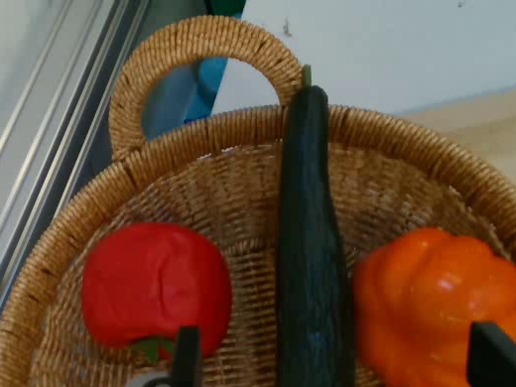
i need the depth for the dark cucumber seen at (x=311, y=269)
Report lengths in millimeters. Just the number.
264

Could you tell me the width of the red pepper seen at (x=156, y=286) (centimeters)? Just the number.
7.4

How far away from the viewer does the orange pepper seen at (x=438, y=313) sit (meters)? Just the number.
0.241

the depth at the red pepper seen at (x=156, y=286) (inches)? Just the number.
11.1

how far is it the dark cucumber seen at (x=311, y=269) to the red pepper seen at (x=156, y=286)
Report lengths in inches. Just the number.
2.9

